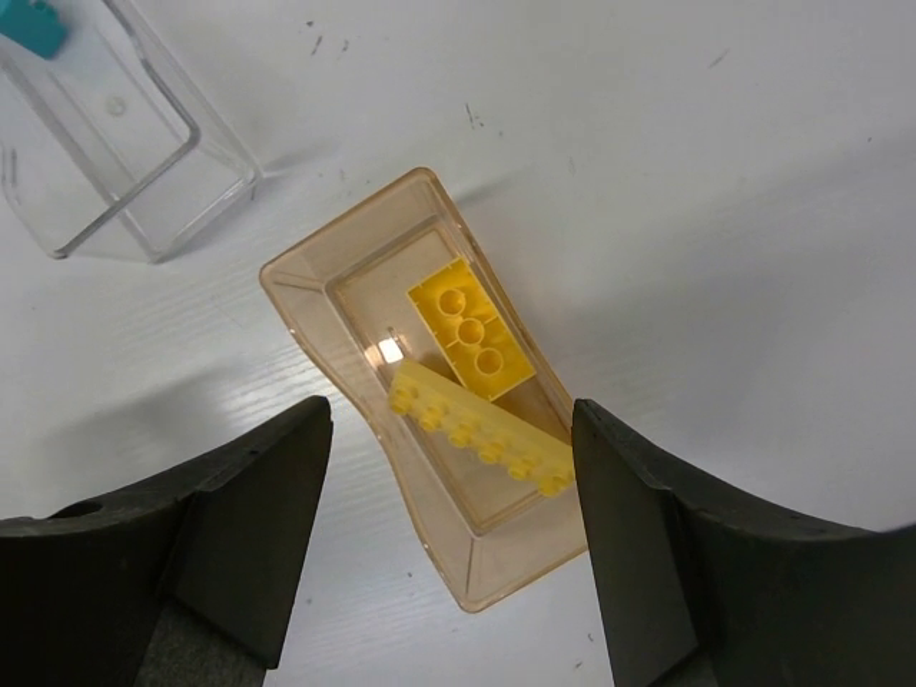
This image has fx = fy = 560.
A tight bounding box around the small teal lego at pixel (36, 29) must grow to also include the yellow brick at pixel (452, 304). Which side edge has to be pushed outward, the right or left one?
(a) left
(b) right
b
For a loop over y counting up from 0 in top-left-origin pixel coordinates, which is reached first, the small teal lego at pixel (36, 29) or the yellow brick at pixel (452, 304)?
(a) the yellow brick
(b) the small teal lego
b
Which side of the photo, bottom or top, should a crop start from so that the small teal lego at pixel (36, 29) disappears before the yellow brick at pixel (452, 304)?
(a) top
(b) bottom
a
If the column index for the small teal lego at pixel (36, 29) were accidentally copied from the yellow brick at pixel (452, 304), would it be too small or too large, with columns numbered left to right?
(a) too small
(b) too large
b
